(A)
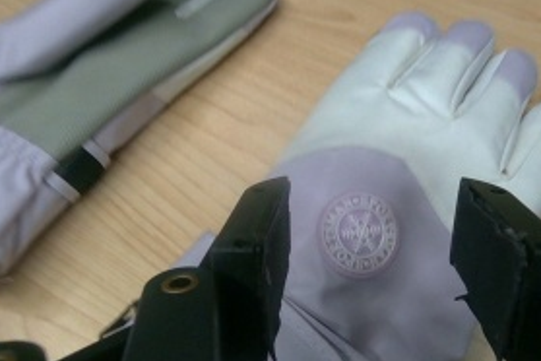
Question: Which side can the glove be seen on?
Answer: Left.

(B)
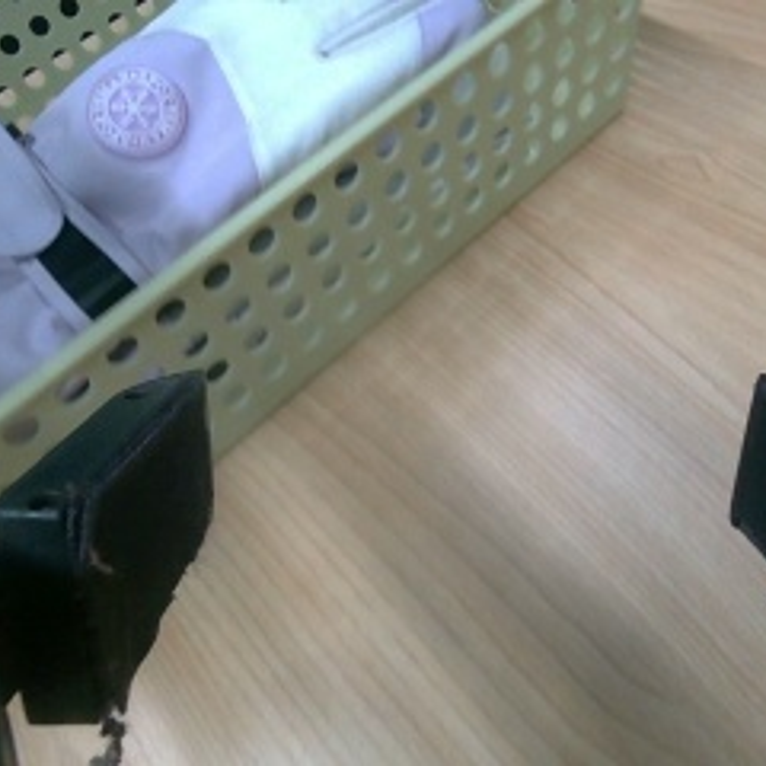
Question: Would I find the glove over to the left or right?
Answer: Left.

